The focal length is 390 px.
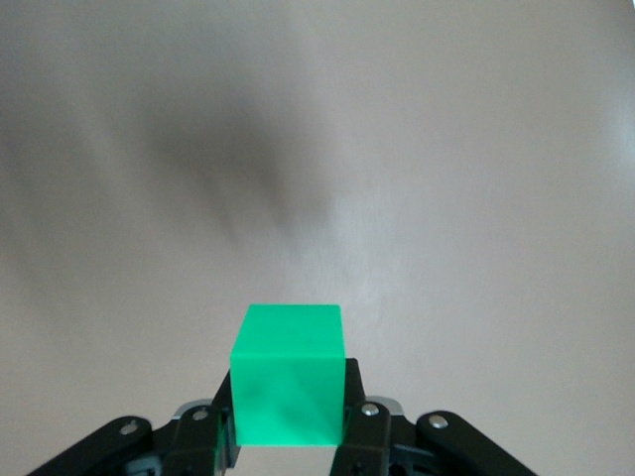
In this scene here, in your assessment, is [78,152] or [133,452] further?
[78,152]

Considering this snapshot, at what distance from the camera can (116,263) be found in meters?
0.304

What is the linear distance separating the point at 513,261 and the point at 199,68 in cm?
29.3

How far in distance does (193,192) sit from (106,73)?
0.106 m

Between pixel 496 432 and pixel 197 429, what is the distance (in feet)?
1.096

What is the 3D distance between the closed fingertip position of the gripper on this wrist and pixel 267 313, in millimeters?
43

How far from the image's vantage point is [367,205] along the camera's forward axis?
1.007 feet

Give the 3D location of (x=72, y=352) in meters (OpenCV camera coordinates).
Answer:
(-0.204, 0.094, 0.315)

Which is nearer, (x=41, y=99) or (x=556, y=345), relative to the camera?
(x=41, y=99)

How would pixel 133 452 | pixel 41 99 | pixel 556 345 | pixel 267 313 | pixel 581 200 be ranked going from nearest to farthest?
pixel 133 452, pixel 267 313, pixel 41 99, pixel 581 200, pixel 556 345

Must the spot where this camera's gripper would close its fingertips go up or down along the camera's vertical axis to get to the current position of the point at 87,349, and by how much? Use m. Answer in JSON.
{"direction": "down", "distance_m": 0.031}

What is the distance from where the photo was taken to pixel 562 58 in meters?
0.295

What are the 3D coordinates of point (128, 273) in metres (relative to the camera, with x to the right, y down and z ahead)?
(-0.153, 0.027, 0.306)

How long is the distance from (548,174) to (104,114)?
1.148ft

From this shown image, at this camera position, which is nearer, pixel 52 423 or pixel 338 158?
pixel 338 158

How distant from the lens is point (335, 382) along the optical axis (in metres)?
0.113

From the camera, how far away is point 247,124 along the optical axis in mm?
292

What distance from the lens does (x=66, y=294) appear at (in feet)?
1.004

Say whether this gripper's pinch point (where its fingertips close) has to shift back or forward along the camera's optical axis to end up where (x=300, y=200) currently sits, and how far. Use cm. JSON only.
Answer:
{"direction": "forward", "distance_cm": 14.0}

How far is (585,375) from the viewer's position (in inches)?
13.52

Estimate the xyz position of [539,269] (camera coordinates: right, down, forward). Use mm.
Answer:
(186, 25, 323)

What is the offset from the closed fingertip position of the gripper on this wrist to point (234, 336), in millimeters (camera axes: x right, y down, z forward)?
(-60, 21, 157)

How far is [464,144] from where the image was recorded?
30.2 cm

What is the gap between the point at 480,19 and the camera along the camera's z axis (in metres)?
0.287

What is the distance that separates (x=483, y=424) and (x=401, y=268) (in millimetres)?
169

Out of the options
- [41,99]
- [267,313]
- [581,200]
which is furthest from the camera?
[581,200]

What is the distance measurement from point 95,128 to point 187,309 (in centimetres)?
15.6
